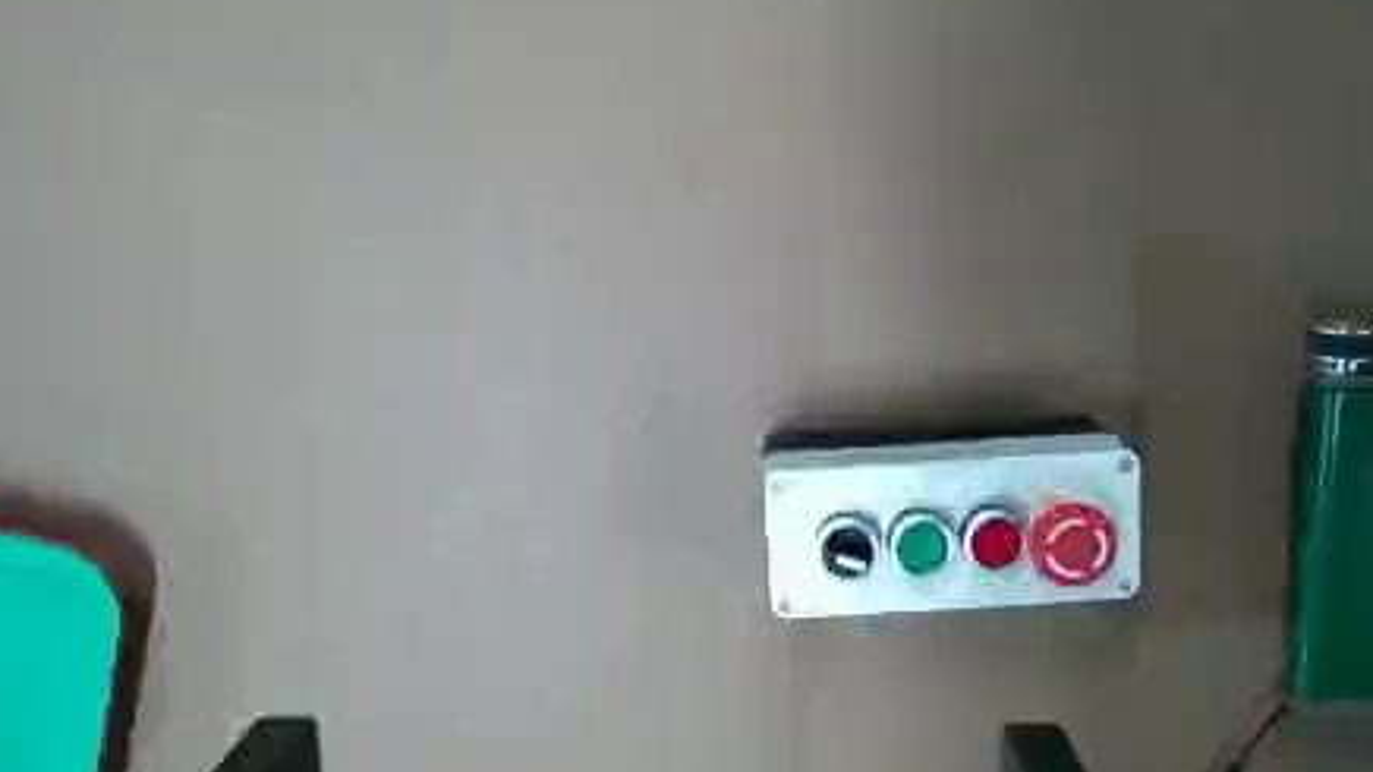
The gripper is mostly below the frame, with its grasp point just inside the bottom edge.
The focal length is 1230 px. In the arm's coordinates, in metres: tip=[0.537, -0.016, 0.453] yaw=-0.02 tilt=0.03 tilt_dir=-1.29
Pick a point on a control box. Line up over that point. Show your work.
Control box: at (899, 524)
Where the gripper would land: (723, 313)
Gap right in the picture ≈ 0.079 m
Gap up in the picture ≈ -0.087 m
Picture right, in the arm's axes = (cos(yaw), sin(yaw)) = (cos(-0.02), sin(-0.02)) = (1.000, -0.020)
Picture up, in the arm's axes = (-sin(yaw), cos(yaw)) = (0.020, 1.000)
Move = gap right × picture right + gap up × picture up = 0.079 × (1.000, -0.020) + (-0.087) × (0.020, 1.000) = (0.077, -0.089) m
Goal = tip + move = (0.537, -0.016) + (0.077, -0.089) = (0.614, -0.105) m
Length of the move = √(0.077² + (-0.089)²) = 0.118 m
Already lined up (within 0.02 m)? 0.118 ≥ 0.02, so no
